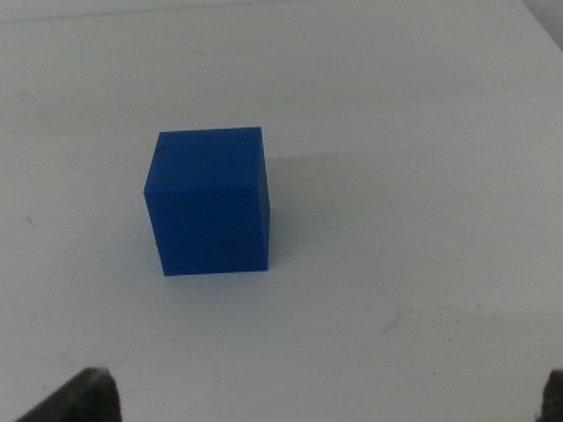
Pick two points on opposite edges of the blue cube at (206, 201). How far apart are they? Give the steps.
Real span ~ 6.9 cm
Opposite edges: (203, 129), (210, 273)
Apparent span = sqrt((210 - 203)**2 + (273 - 129)**2) = 144 px
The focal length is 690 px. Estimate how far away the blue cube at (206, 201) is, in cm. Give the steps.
Depth = focal length * real span / apparent span = 690 * 6.9 / 144 = 33.1 cm
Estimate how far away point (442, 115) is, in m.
0.438
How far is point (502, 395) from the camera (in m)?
0.268
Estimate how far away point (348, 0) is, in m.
0.601
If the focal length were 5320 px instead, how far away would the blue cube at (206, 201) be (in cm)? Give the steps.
Depth = focal length * real span / apparent span = 5320 * 6.9 / 144 = 254.9 cm
